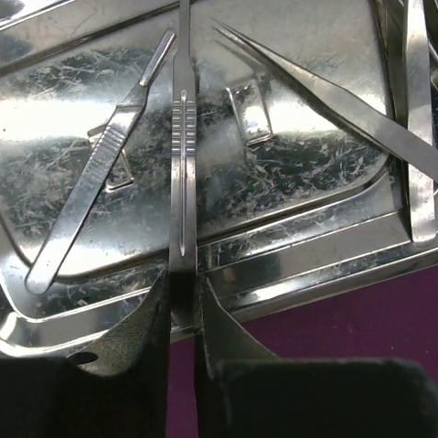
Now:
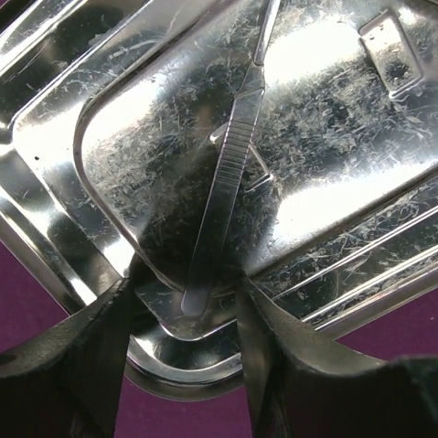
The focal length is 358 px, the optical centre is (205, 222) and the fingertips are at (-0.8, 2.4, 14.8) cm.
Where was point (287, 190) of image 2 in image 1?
[145, 200]
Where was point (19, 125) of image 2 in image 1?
out of view
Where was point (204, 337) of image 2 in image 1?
[45, 320]
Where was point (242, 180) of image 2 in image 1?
[107, 180]
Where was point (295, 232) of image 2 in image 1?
[146, 240]
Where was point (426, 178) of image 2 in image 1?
[265, 222]
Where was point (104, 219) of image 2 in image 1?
out of view
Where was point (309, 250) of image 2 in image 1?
[156, 260]
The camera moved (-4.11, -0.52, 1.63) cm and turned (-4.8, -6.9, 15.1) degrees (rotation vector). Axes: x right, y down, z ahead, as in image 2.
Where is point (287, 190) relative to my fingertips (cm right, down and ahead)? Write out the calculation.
Same point in image 1: (145, 200)
Lens distortion: small
With the camera's turn undone = (145, 200) rotated by (4.8, 6.9, -15.1) degrees = (180, 181)
Shift in x = 180 - 287 = -107 px
Pixels from centre = 180 - 205 = -25 px
Depth = (focal length × move right - pixels from centre × move ahead) / shift = (358 × (-4.11) - (-25) × 1.63) / (-107) = (-1471.38 - (-40.75)) / (-107) = -1430.63 / (-107) = 13.4 cm
Right of the camera = (x - centre x) × depth / focal length = (287 - 205) × 13.4 / 358 = 3.1 cm
Down from the camera = (y - centre y) × depth / focal length = (190 - 222) × 13.4 / 358 = -1.2 cm
Offset = (right, down, depth) - fingertips = (3.1, -1.2, 13.4) - (-0.8, 2.4, 14.8) = (3.9, -3.6, -1.4) cm
Between the fingers? no
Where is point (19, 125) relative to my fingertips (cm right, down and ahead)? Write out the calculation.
Same point in image 1: out of view, so can't triangulate
Estimated depth ≈ 13.2 cm
Right of the camera = (x - centre x) × depth / focal length = (19 - 205) × 13.2 / 358 = -6.9 cm
Down from the camera = (y - centre y) × depth / focal length = (125 - 222) × 13.2 / 358 = -3.6 cm
Offset = (right, down, depth) - fingertips = (-6.9, -3.6, 13.2) - (-0.8, 2.4, 14.8) = (-6.1, -6.0, -1.6) cm
Between the fingers? no
